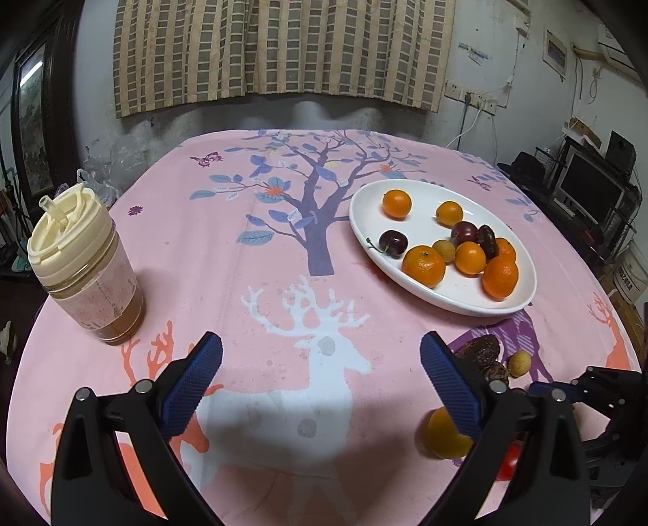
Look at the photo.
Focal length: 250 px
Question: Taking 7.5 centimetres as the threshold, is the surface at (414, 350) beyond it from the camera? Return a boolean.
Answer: True

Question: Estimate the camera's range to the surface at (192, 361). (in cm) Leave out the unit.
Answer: 8.1

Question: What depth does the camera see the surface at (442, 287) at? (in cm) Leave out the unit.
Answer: 23.3

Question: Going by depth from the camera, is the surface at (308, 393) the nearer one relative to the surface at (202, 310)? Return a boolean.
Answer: True

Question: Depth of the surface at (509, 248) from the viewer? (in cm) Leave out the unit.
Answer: 24.6

